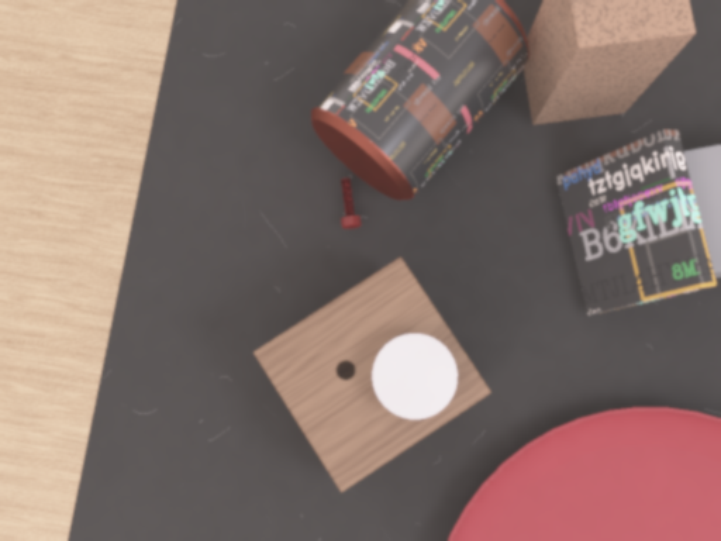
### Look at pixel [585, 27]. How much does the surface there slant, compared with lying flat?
1°

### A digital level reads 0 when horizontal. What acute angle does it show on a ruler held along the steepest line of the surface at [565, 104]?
90°

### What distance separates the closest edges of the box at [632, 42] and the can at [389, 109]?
0.006 m

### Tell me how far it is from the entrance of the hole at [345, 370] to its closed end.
0.016 m

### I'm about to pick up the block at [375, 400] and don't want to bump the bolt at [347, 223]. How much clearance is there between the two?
0.036 m

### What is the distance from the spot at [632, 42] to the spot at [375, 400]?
0.211 m

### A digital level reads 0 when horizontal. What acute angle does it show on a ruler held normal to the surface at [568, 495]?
90°

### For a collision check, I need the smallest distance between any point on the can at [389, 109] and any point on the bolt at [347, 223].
0.004 m

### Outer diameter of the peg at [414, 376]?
0.041 m

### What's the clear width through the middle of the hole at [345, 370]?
0.010 m

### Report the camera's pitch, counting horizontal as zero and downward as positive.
81°

